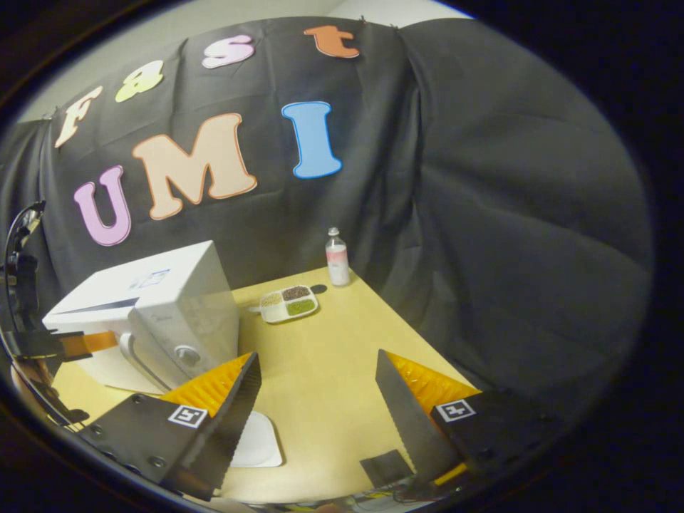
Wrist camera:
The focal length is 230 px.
Question: Could you estimate how far the surface at 454,236 is from the camera, in centimeters?
Answer: 71.4

Question: Where along the depth axis is the surface at 296,333, counting from the camera, in centimeters?
Answer: 48.1

Question: The surface at 444,234 is how far from the camera, in centimeters?
Answer: 76.0

Question: Which is nearest the camera out of the surface at 343,267 and the surface at 171,338?
Answer: surface at 171,338

Question: Please report the distance between the lens and the surface at 449,120. Use centimeters.
Answer: 56.9

Question: Calculate the distance from the surface at 440,223 to the surface at 449,120. Use centimeters.
Answer: 42.1

Question: Depth reading at the surface at 440,223, in centimeters?
Answer: 76.0

